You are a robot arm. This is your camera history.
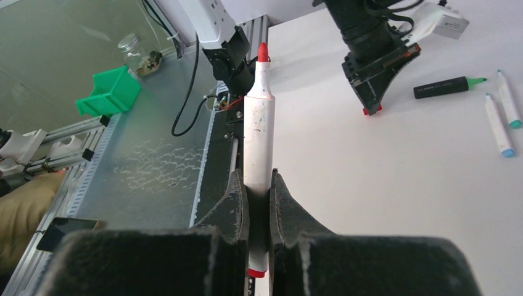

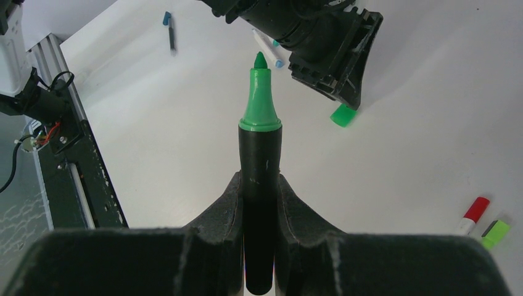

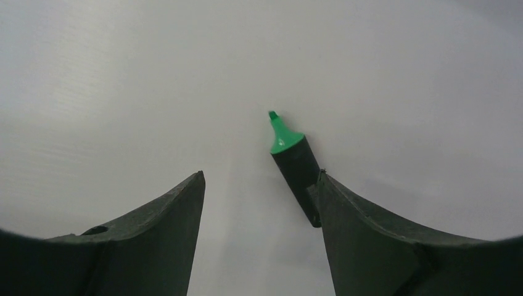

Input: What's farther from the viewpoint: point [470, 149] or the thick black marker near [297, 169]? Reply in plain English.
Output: From the camera's viewpoint, the farther of point [470, 149] and the thick black marker near [297, 169] is point [470, 149].
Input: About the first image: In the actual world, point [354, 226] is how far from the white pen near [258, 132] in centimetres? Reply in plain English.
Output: Between point [354, 226] and the white pen near [258, 132], the distance is 31.7 centimetres.
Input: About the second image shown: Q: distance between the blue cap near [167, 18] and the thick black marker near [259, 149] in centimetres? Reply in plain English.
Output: The actual distance between the blue cap near [167, 18] and the thick black marker near [259, 149] is close to 60.3 centimetres.
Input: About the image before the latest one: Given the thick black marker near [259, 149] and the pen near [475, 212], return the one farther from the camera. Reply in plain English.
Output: Between the thick black marker near [259, 149] and the pen near [475, 212], the more distant from the lens is the pen.
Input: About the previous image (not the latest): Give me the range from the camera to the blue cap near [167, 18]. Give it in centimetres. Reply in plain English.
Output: Relative to the camera, the blue cap near [167, 18] sits at a depth of 58.1 centimetres.
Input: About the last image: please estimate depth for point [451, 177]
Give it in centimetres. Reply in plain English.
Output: Looking through the camera, point [451, 177] is about 23.5 centimetres away.
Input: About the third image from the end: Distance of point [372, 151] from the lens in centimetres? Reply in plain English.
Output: Point [372, 151] lies at roughly 42.4 centimetres from the camera.
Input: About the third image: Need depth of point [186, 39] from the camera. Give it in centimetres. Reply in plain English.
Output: The distance from the camera to point [186, 39] is 17.2 centimetres.
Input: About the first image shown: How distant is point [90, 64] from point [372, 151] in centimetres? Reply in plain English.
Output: Point [372, 151] and point [90, 64] sit about 106.9 centimetres from each other.
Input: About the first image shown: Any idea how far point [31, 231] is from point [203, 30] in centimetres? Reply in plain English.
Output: In the real scene, point [31, 231] and point [203, 30] are separated by 75.6 centimetres, point to point.
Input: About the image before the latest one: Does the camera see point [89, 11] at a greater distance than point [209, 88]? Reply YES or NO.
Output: YES
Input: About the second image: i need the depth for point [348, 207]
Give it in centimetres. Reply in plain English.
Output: The camera sees point [348, 207] at a depth of 33.8 centimetres.
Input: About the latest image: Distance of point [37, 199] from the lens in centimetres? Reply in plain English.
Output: Relative to the camera, point [37, 199] sits at a depth of 17.9 centimetres.
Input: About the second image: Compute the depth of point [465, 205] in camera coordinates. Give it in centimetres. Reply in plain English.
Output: The z-distance from the camera to point [465, 205] is 30.2 centimetres.
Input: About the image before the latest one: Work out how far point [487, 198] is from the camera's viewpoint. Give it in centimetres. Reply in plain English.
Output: Point [487, 198] sits 29.8 centimetres from the camera.
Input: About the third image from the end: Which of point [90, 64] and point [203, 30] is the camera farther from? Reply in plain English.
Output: When point [90, 64] and point [203, 30] are compared by camera distance, the farther is point [90, 64].
